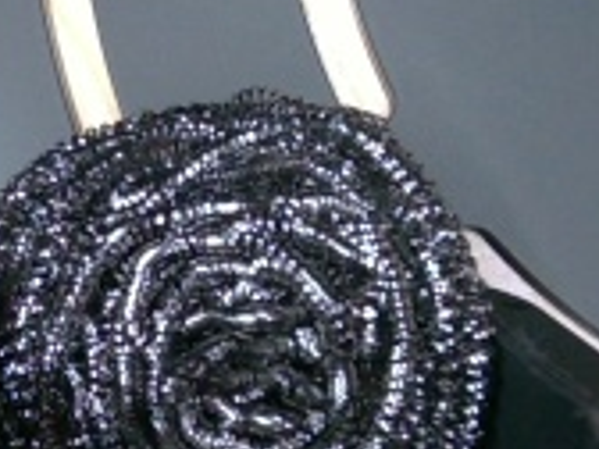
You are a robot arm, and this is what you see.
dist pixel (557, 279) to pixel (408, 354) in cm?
6.7
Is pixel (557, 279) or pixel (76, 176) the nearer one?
pixel (76, 176)
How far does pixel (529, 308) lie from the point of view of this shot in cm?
9.4
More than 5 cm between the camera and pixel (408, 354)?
Yes
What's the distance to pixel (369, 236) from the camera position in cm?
6.8
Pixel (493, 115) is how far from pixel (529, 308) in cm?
4.5
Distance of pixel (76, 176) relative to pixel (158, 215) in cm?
1.0
